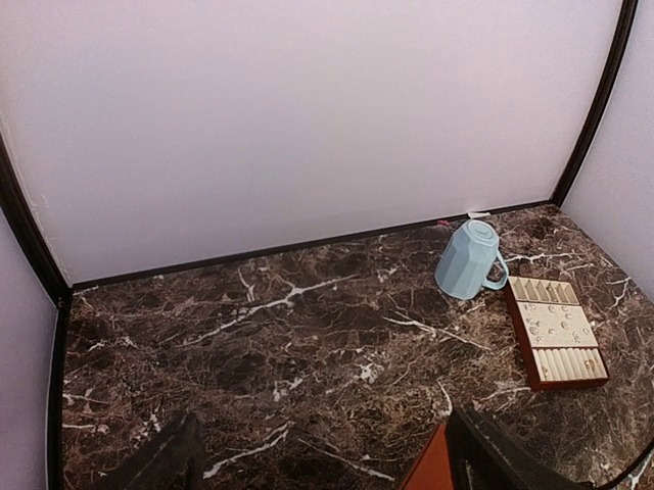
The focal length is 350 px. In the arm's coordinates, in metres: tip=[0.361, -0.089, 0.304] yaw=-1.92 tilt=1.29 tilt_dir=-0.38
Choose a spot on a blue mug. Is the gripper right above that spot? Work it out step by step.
Blue mug: pixel (471, 252)
Spot straight below the gripper: below the image
Offset right in the image: about 0.233 m
Offset up in the image: about 0.320 m
Image right, in the arm's axes = (cos(yaw), sin(yaw)) = (cos(-1.92), sin(-1.92)) = (-0.342, -0.940)
Image up, in the arm's axes = (-sin(yaw), cos(yaw)) = (0.940, -0.342)
Move = offset right * image right + offset up * image up = 0.233 * (-0.342, -0.940) + 0.320 * (0.940, -0.342) = (0.221, -0.328) m
Goal = tip + move = (0.361, -0.089) + (0.221, -0.328) = (0.582, -0.417) m
Length of the move = sqrt(0.221^2 + (-0.328)^2) = 0.396 m
Lined up (within 0.02 m)? 0.396 >= 0.02, so no
